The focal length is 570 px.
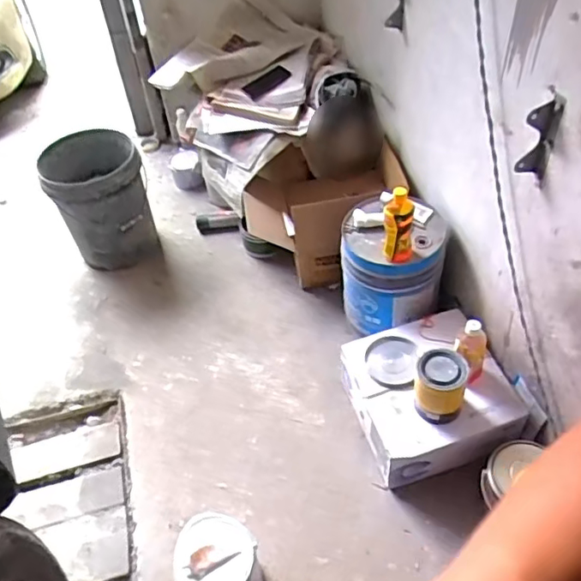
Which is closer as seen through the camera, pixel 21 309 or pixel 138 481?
pixel 138 481

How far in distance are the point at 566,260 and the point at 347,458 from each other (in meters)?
0.713

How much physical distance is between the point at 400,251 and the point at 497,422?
454 millimetres

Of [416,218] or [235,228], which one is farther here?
[235,228]

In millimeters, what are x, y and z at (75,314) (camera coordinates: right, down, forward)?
(-718, 82, 1911)

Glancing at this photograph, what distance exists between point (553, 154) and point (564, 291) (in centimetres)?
26.2

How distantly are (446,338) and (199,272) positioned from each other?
0.883 meters

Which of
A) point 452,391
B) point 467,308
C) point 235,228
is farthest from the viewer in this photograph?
point 235,228

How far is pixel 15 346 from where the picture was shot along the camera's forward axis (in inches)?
75.74

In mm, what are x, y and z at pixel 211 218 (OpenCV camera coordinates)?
(-292, -267, 2109)

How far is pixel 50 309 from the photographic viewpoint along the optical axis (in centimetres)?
199.3

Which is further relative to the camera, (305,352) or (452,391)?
(305,352)

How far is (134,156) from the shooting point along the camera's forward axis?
6.103 feet

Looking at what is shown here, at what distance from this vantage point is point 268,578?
124.1 centimetres

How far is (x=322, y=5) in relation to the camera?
203.9cm

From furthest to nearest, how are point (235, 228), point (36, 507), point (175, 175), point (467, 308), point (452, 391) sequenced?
point (175, 175), point (235, 228), point (467, 308), point (36, 507), point (452, 391)

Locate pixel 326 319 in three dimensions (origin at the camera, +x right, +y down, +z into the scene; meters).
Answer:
(0.108, 0.087, 1.739)

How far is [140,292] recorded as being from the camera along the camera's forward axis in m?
1.919

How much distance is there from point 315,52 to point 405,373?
1203 millimetres

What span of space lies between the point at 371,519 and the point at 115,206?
1.189m

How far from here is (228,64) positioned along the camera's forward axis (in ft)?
7.276

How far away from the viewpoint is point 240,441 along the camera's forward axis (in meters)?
1.494

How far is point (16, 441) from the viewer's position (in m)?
1.586
